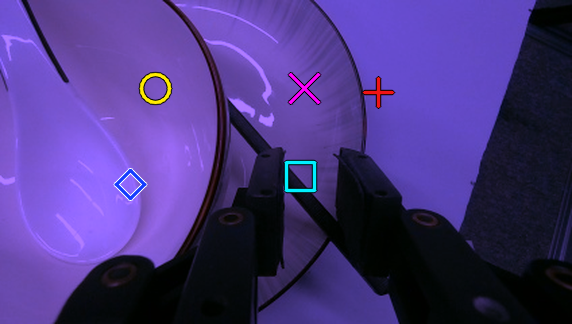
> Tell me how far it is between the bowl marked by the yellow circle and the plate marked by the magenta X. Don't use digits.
Three inches.
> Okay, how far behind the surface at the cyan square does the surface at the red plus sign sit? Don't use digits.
One inch.
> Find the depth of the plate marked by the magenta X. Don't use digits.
Six inches.
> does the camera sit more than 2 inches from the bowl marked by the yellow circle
Yes.
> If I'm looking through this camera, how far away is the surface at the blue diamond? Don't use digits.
Five inches.
